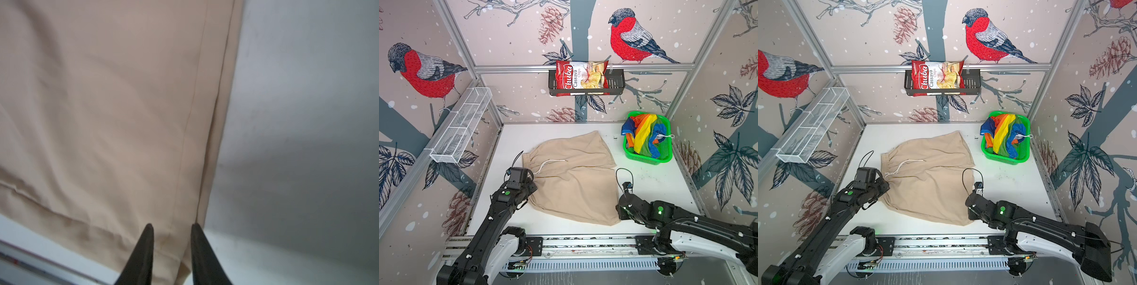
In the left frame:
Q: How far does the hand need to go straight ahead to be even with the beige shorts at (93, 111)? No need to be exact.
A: 10 cm
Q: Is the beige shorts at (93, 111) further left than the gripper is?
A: yes
